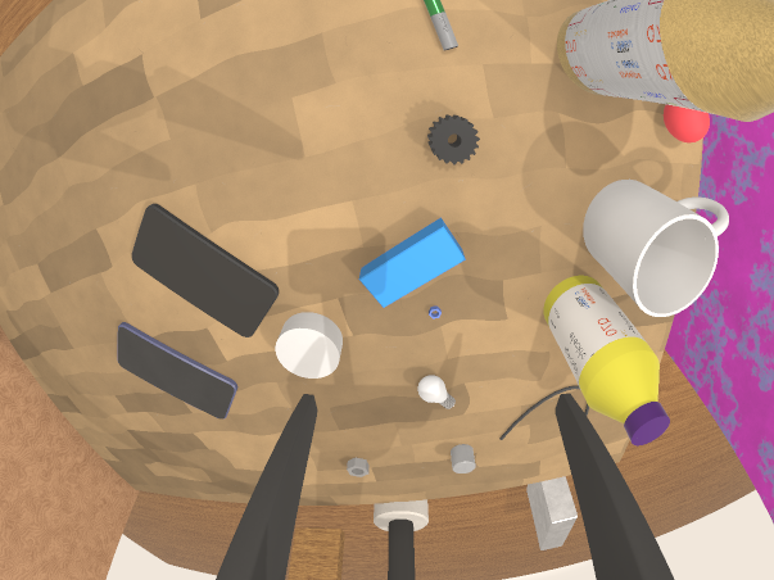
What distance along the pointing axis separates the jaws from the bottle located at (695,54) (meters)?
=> ~0.021 meters
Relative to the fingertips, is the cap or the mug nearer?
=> The cap
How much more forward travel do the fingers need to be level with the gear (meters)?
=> ~0.141 meters
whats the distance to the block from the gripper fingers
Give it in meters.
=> ~0.144 meters
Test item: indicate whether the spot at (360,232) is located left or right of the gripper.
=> Left
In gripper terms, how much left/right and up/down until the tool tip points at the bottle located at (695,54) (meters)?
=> Right by 0.097 meters, up by 0.149 meters
